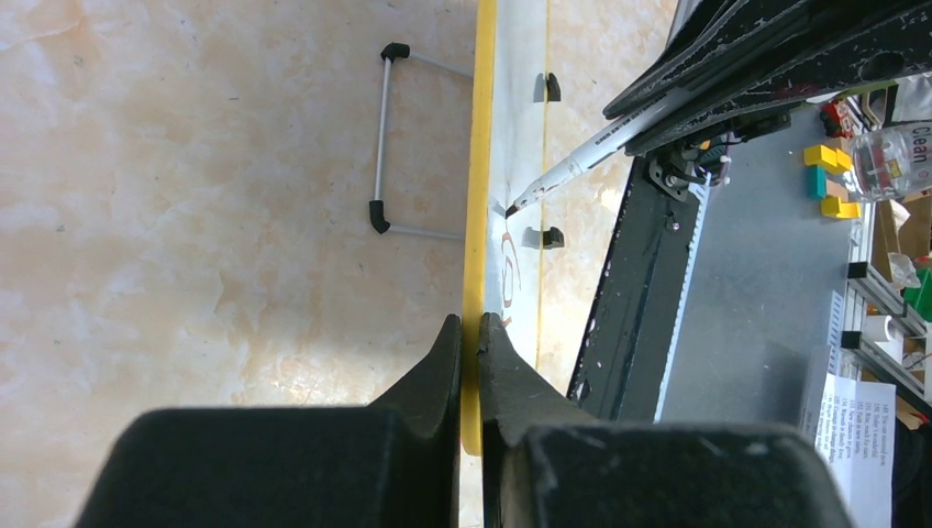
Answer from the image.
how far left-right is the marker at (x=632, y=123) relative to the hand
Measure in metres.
Right: 0.059 m
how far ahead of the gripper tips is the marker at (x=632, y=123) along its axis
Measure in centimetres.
Approximately 7.1 cm
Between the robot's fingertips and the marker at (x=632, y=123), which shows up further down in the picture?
The robot's fingertips
